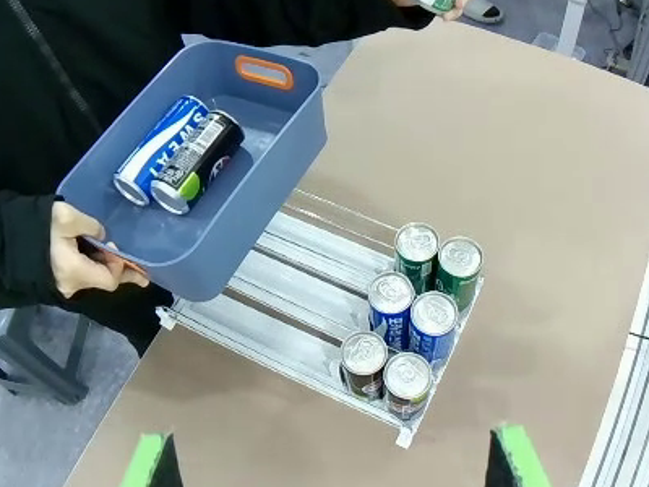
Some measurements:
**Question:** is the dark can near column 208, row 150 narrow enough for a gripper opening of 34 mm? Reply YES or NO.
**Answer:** NO

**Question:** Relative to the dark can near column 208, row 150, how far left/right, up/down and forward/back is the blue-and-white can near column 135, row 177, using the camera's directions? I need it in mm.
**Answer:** 77 left, then 30 down, then 13 back

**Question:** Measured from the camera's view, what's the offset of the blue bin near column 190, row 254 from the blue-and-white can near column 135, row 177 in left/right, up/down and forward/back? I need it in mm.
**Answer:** 80 right, then 81 down, then 67 back

